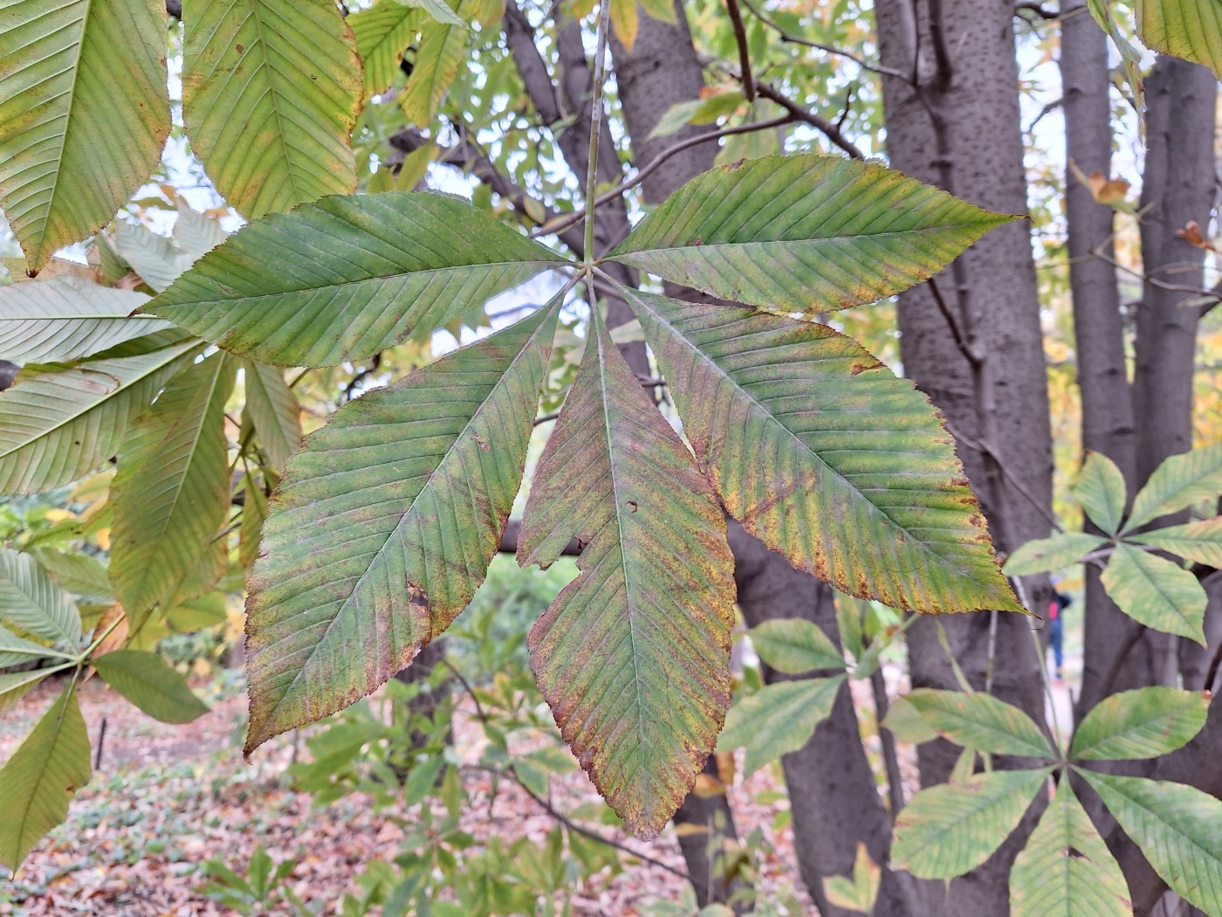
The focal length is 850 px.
i need the depth for the green leaflet at (628, 595)
No need to be exact.
Its depth is about 27 centimeters.

What is the real-world size of the green leaflet at (628, 595) at its longest? No need to be exact.
It measures roughly 16 centimeters.

In the real world, how wide is the green leaflet at (628, 595)? No need to be exact.
Somewhere near 6 centimeters.

Whats the length of the leaf midrib at (394, 531)
No need to be exact.
It measures roughly 15 centimeters.

If I'm looking through this camera, how far away is the leaf midrib at (394, 531)? No need to be exact.
Approximately 26 centimeters.

